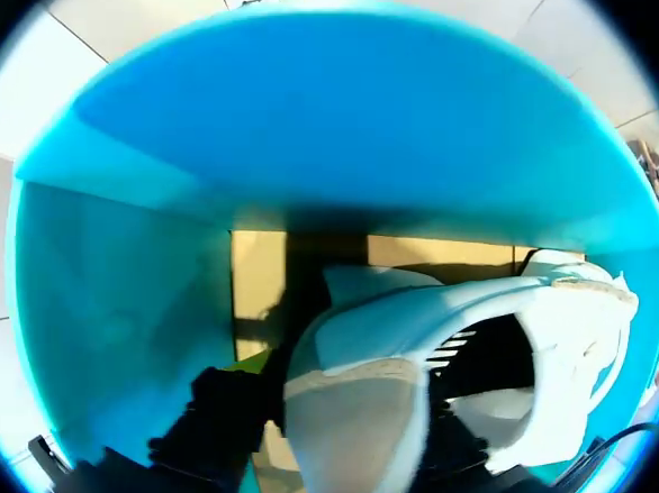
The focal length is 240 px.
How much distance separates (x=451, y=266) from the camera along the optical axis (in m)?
0.15

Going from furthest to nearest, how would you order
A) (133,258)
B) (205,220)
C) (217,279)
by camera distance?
(217,279) > (205,220) > (133,258)

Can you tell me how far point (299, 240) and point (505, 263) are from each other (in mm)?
155

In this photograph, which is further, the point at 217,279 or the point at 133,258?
the point at 217,279

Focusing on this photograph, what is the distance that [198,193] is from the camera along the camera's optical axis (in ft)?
0.20

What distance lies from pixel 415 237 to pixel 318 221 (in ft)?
0.24

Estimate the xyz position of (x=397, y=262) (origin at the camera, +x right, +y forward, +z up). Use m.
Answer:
(0.043, 0.146, -0.010)

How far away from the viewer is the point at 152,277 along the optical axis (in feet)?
0.23

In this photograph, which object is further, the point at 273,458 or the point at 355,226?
the point at 273,458

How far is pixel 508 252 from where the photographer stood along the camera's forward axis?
147mm

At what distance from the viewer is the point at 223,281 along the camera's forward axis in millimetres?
135

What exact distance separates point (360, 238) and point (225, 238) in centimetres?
8.4

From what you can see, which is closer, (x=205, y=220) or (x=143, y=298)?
(x=143, y=298)

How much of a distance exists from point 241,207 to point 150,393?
3.17 inches

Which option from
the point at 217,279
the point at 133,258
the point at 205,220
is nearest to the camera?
the point at 133,258

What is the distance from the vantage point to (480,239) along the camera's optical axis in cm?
13.4

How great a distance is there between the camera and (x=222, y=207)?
0.08 meters

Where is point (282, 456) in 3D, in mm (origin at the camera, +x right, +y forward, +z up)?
(-37, 137, -175)

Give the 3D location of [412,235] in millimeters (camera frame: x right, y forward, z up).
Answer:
(50, 137, 7)

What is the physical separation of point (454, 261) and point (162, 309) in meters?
0.17

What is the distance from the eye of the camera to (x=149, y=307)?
6.7 centimetres

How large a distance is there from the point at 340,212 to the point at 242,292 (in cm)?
9.3

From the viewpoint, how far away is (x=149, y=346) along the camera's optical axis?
0.208 ft
